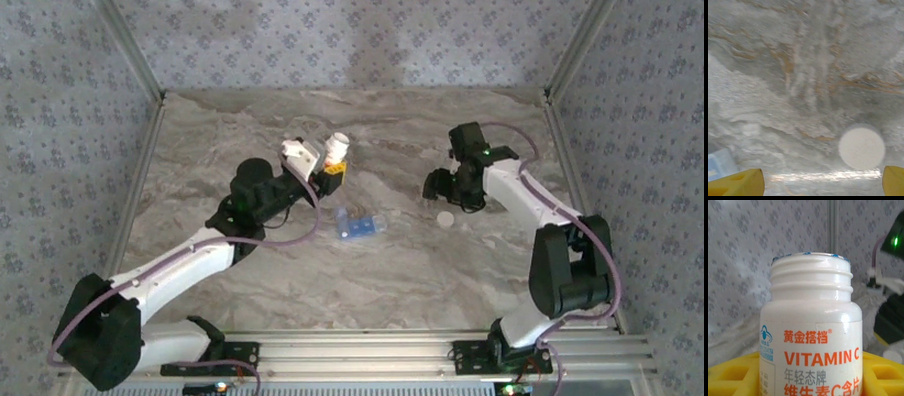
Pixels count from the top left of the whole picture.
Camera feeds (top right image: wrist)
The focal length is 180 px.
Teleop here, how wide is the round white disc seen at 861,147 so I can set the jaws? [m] 0.04 meters
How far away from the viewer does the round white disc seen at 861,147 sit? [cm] 16 centimeters
